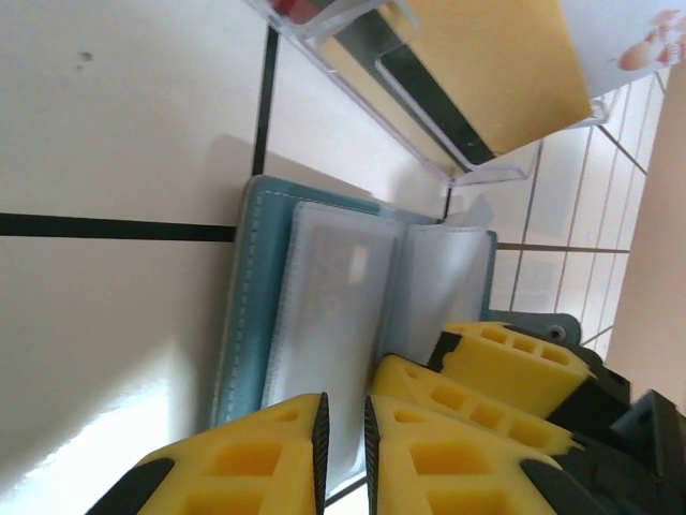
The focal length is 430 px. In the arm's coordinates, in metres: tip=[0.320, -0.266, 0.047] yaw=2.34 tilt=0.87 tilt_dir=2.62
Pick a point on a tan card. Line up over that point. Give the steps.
Tan card: pixel (505, 64)
Spot straight below the gripper: (277, 378)
Gap right in the picture ≈ 0.067 m
Gap up in the picture ≈ 0.081 m
Picture right, in the arm's axes = (cos(yaw), sin(yaw)) = (cos(2.34), sin(2.34)) = (-0.696, 0.718)
Picture up, in the arm's axes = (-sin(yaw), cos(yaw)) = (-0.718, -0.696)
Move = gap right × picture right + gap up × picture up = 0.067 × (-0.696, 0.718) + 0.081 × (-0.718, -0.696) = (-0.105, -0.008) m
Target = tip + move = (0.320, -0.266) + (-0.105, -0.008) = (0.215, -0.274) m
Distance to move = √((-0.105)² + (-0.008)²) = 0.105 m
Lined up to begin with (within 0.02 m)? 0.105 ≥ 0.02, so no
